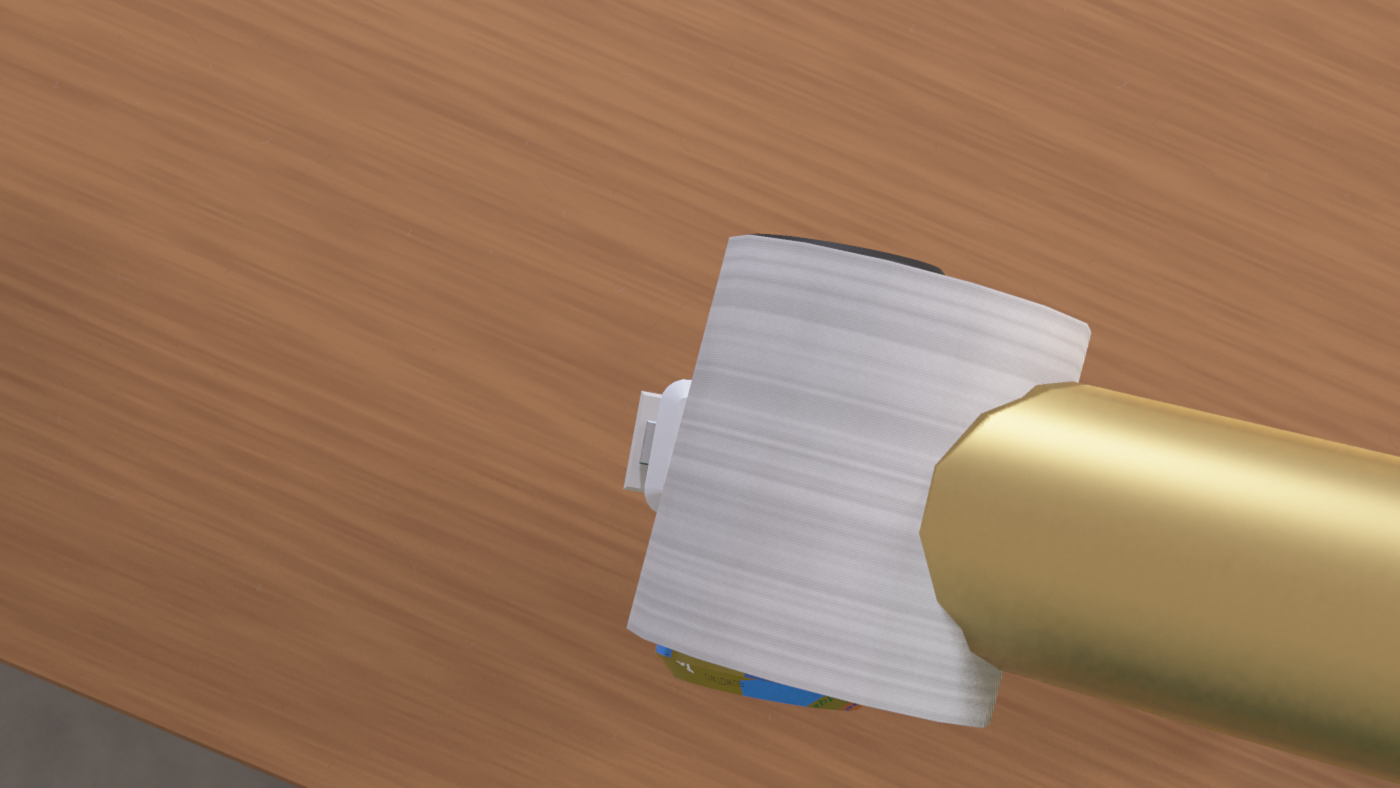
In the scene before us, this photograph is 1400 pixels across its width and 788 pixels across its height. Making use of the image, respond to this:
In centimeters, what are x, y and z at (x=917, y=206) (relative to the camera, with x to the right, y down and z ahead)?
(9.1, -7.9, 104.0)

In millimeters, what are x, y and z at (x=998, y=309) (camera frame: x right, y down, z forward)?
(60, -17, 503)

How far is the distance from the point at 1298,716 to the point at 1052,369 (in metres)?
0.088

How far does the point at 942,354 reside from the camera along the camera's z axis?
499mm

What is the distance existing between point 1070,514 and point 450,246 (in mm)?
585

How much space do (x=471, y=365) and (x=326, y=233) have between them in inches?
3.23

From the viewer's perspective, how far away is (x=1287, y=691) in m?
0.472

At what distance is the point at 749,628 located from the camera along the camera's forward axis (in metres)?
0.501

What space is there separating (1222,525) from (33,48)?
70.1cm

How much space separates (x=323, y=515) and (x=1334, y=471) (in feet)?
2.043

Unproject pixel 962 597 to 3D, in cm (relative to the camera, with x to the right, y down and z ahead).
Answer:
(5.3, 4.1, 50.0)

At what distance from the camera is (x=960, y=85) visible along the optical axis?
41.00 inches

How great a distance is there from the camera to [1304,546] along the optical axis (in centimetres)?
47.0

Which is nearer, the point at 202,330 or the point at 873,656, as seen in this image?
the point at 873,656

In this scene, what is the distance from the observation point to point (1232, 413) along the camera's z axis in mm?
1038

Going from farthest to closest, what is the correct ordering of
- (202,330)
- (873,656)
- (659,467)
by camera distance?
(202,330)
(659,467)
(873,656)

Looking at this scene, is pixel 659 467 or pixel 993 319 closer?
pixel 993 319

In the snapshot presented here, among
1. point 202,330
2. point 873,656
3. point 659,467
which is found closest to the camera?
point 873,656

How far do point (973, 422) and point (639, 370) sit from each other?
541mm

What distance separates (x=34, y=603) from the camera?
1034 millimetres

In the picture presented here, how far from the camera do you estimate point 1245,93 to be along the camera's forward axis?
3.418 ft

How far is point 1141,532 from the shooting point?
1.579 feet
